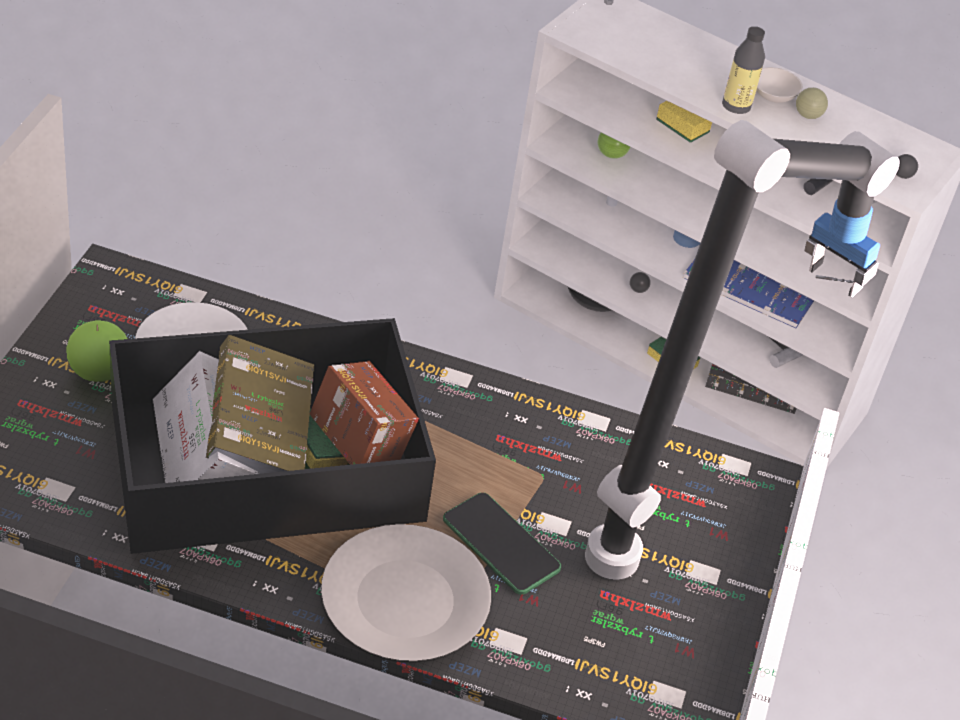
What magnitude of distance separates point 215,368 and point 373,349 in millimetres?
232

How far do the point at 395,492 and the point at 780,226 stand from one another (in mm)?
1373

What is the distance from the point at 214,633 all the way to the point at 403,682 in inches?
13.28

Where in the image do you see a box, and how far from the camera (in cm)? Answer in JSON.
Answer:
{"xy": [363, 414], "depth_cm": 219.0}

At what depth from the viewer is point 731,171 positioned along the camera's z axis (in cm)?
184.4

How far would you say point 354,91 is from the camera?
13.647 feet

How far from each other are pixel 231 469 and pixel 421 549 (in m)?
0.264

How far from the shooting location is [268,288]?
3.636 m

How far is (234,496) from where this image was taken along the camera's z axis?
2143 mm

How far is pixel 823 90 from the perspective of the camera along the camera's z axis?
320.1cm

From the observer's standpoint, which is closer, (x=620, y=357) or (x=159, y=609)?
(x=159, y=609)

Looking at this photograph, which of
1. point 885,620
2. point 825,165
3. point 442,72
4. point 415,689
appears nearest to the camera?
point 825,165

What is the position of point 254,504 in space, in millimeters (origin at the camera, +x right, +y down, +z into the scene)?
(-280, 179, 2163)

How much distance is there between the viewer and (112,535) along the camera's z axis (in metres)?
2.192

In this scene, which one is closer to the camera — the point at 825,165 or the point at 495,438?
the point at 825,165

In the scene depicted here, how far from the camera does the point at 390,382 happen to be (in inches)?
94.15

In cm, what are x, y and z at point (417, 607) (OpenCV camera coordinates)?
(-7.8, 30.7, 216.3)

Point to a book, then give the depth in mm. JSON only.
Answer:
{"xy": [260, 407], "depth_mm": 2206}

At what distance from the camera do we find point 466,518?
2269mm
